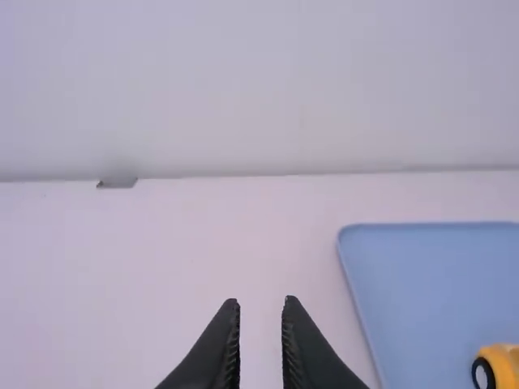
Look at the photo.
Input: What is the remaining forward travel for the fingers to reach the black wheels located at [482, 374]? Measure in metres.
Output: approx. 0.098 metres
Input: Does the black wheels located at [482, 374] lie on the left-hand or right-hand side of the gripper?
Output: right
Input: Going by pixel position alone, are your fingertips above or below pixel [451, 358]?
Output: above
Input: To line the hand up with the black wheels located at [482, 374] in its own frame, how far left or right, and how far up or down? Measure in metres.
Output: 0.178 metres right, 0.167 metres down
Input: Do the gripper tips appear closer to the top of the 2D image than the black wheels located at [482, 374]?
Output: yes
